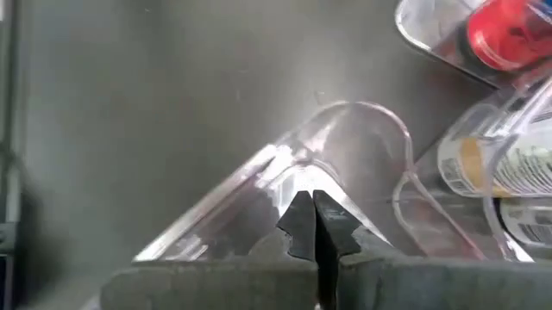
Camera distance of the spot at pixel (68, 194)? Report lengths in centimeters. 20.3 cm.
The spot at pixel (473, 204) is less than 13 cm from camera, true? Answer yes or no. No.
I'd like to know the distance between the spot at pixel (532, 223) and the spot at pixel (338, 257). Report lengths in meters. 0.221 m.
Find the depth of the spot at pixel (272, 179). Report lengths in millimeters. 220 mm.
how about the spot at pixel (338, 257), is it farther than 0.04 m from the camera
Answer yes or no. Yes.
